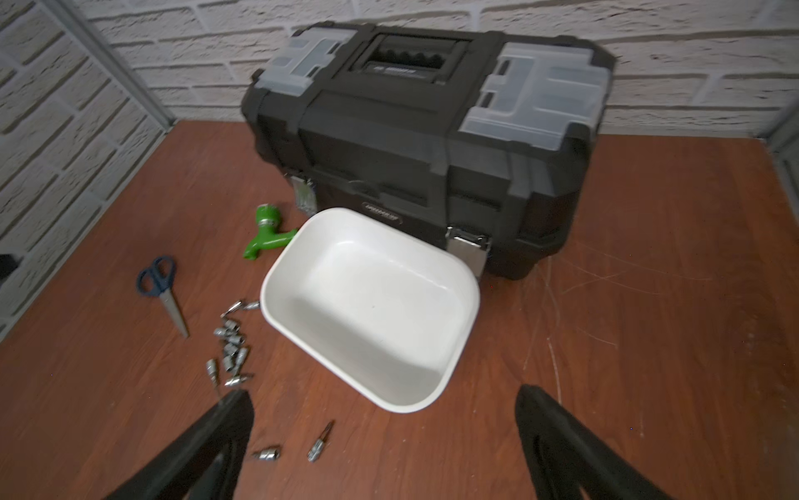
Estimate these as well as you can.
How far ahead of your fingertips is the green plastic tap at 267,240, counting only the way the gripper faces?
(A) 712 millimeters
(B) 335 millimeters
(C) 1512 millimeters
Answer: B
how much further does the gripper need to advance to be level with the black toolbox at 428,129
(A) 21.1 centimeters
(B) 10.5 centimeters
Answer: A
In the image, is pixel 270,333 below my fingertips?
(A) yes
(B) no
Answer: B
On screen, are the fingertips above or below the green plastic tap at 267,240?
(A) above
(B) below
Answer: B
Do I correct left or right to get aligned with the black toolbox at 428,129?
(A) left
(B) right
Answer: B
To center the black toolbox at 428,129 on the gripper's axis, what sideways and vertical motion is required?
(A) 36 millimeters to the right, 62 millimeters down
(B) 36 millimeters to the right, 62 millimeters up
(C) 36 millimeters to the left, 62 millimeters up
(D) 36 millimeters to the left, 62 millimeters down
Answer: B
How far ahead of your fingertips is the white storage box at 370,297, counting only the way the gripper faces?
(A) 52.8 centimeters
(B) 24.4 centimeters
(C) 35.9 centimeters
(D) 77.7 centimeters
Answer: B
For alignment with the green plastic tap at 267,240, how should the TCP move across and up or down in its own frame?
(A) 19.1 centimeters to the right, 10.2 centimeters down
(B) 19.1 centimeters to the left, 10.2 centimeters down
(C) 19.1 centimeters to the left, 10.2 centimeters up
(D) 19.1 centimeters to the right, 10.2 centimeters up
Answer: B
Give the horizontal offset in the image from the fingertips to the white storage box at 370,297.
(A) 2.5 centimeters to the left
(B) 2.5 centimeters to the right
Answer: A
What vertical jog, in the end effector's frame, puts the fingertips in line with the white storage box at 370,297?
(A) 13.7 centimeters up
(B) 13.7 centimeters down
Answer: B
